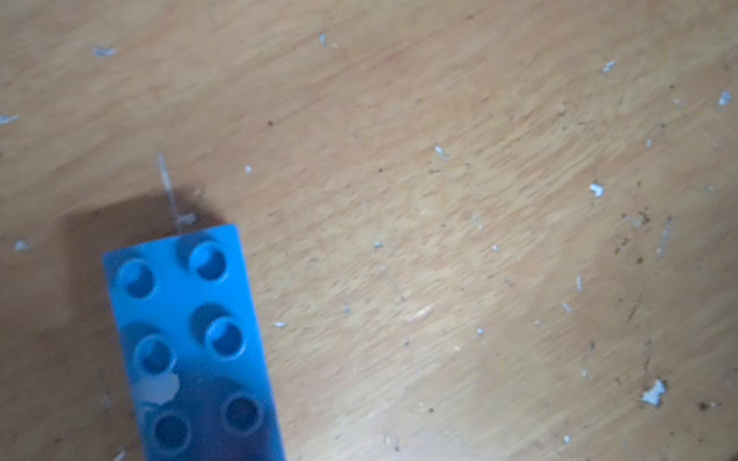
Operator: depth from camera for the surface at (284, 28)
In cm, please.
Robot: It's roughly 13.6 cm from the lens.
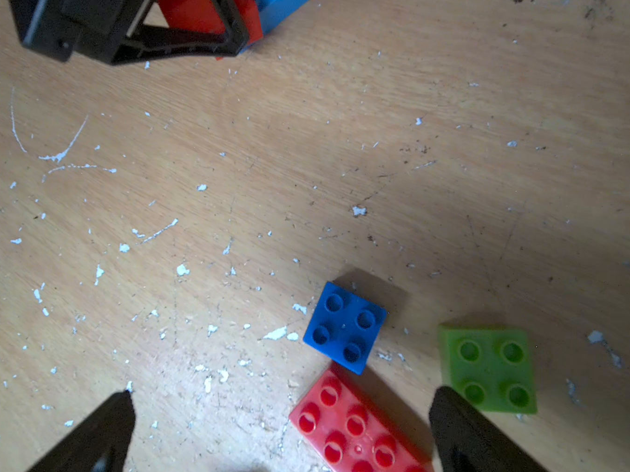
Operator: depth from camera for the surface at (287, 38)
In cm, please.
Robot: It's roughly 20.4 cm from the lens.
